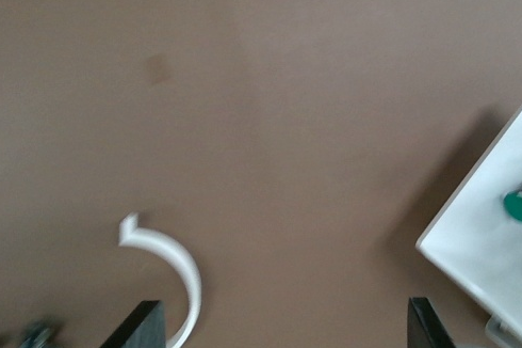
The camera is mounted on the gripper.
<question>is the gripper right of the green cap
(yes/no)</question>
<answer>No.</answer>
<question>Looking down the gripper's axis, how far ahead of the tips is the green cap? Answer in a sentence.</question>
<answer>The approach-axis offset between the TCP and the green cap is 13.2in.</answer>
